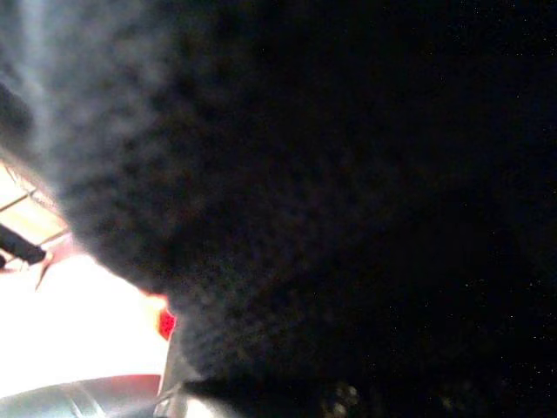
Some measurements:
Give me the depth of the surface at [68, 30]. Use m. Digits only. 0.055
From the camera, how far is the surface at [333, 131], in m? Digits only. 0.063
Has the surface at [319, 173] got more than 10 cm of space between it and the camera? Nope
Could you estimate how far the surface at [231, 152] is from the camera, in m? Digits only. 0.071
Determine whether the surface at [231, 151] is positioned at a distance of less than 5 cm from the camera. Nope
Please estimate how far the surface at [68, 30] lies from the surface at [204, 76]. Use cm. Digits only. 2.2
